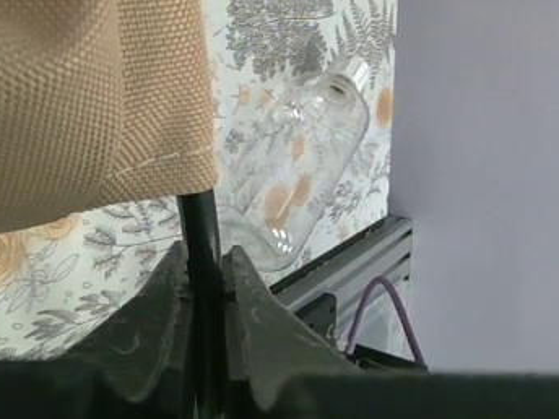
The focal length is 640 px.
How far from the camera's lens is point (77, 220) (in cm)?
33.7

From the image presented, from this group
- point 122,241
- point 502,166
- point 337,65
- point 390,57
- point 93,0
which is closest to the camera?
point 93,0

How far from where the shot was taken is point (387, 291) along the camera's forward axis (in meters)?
0.76

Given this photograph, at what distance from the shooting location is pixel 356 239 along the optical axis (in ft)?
2.27

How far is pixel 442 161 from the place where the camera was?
74.7 centimetres

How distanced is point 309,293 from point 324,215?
7.2 centimetres

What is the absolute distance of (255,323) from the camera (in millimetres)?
94

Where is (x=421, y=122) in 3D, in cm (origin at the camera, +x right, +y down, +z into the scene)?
(16.1, -10.0, 73.9)

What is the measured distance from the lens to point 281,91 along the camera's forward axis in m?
0.49

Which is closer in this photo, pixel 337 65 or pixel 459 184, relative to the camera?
pixel 337 65

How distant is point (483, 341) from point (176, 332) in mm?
771

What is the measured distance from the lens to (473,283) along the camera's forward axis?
786 mm

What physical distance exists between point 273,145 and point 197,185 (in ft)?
1.26

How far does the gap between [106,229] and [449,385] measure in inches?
13.35

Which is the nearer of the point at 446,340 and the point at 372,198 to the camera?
the point at 372,198

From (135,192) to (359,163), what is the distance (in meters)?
0.54

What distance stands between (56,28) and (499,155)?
68.1cm

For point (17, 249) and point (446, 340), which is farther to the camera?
point (446, 340)

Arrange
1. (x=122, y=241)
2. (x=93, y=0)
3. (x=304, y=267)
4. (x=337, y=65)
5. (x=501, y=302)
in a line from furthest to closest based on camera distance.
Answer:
(x=501, y=302) > (x=304, y=267) > (x=337, y=65) > (x=122, y=241) > (x=93, y=0)

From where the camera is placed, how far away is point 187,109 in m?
0.11

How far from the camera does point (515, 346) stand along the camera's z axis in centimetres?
78.9

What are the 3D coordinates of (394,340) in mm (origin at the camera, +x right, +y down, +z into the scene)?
(141, 163, 819)

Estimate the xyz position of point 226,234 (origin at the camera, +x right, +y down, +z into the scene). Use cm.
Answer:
(-3.8, 1.8, 45.4)
